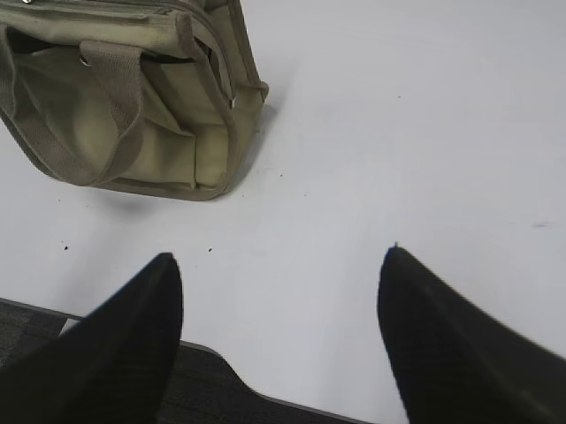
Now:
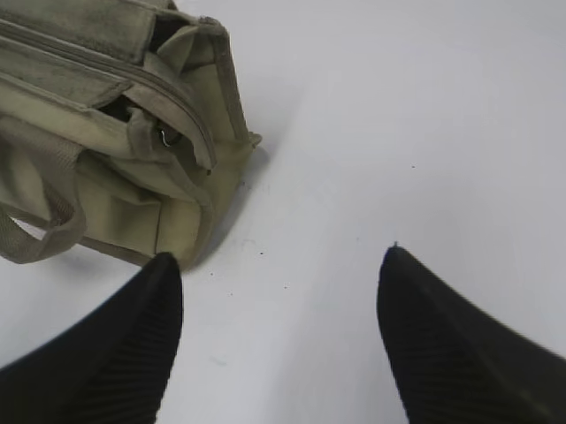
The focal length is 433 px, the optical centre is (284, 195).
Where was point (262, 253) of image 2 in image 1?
[284, 176]
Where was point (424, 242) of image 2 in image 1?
[420, 149]
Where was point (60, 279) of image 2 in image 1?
[114, 217]
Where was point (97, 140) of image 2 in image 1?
[154, 40]
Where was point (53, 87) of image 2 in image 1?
[116, 15]
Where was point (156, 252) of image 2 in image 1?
[195, 178]
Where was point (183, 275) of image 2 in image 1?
[219, 200]
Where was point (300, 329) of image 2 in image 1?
[326, 224]
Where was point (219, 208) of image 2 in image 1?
[244, 141]
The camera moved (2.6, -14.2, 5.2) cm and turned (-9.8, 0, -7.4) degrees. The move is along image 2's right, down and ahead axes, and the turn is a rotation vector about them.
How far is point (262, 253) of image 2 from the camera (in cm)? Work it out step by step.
In image 1: (284, 176)
Lens distortion: small
Corrected for the turn = (284, 176) rotated by (9.8, 0, 7.4) degrees = (291, 101)
Disparity in y = 101 - 253 = -152 px
Pixels from centre = 101 - 195 = -94 px
Depth = (focal length * move down - pixels from centre * move ahead) / disparity = (433 * (-14.2) - (-94) * 5.2) / (-152) = (-6148.6 - (-488.8)) / (-152) = -5659.8 / (-152) = 37.2 cm
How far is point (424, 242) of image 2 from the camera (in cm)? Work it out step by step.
In image 1: (420, 149)
Lens distortion: small
Corrected for the turn = (420, 149) rotated by (9.8, 0, 7.4) degrees = (434, 91)
Disparity in y = 91 - 242 = -151 px
Pixels from centre = 91 - 195 = -104 px
Depth = (focal length * move down - pixels from centre * move ahead) / disparity = (433 * (-14.2) - (-104) * 5.2) / (-151) = (-6148.6 - (-540.8)) / (-151) = -5607.8 / (-151) = 37.1 cm
